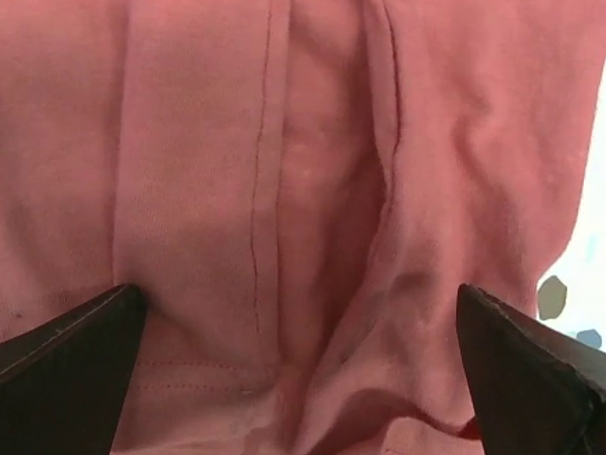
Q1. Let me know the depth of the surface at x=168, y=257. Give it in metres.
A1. 0.138 metres.

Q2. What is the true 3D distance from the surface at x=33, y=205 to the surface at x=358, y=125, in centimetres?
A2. 8.6 centimetres.

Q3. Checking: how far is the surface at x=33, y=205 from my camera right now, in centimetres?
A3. 13.6 centimetres.

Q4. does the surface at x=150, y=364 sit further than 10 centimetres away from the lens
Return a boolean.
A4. True

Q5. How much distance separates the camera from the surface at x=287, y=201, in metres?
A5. 0.149 metres.

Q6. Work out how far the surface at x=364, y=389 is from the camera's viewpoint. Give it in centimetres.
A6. 16.0 centimetres.

